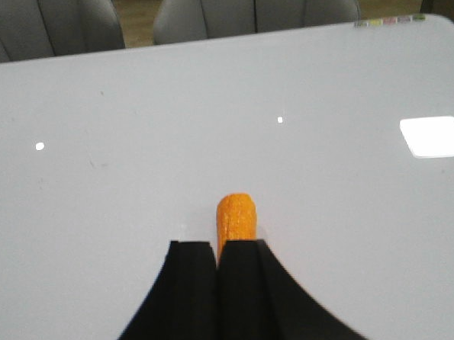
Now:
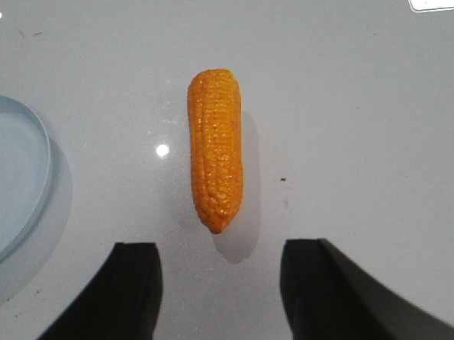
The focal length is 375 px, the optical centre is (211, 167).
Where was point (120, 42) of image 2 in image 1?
[165, 172]
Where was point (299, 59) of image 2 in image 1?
[300, 188]
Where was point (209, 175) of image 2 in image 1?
hidden
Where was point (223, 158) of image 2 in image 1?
hidden
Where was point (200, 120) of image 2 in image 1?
[226, 228]
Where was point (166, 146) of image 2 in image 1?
hidden
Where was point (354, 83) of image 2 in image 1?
[343, 207]
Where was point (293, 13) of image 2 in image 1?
[295, 155]
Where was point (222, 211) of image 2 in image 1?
hidden
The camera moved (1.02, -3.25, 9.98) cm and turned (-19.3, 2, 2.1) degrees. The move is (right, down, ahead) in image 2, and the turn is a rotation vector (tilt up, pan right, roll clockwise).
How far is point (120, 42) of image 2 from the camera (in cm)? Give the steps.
In image 1: (165, 172)
Lens distortion: small
With the camera's turn undone = (165, 172) rotated by (19.3, -2, -2.1) degrees = (146, 43)
Shift in x = 146 - 120 = 26 px
Pixels from centre = 146 - 211 = -65 px
Depth = (focal length * move right - pixels from centre * move ahead) / shift = (375 * 1.02 - (-65) * 9.98) / 26 = (382.5 - (-648.7)) / 26 = 1031.2 / 26 = 39.7 cm
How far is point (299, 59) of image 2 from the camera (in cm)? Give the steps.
In image 1: (300, 188)
Lens distortion: small
With the camera's turn undone = (300, 188) rotated by (19.3, -2, -2.1) degrees = (288, 56)
Shift in x = 288 - 299 = -11 px
Pixels from centre = 288 - 211 = 77 px
Depth = (focal length * move right - pixels from centre * move ahead) / shift = (375 * 1.02 - 77 * 9.98) / (-11) = (382.5 - 768.46) / (-11) = -385.96 / (-11) = 35.1 cm
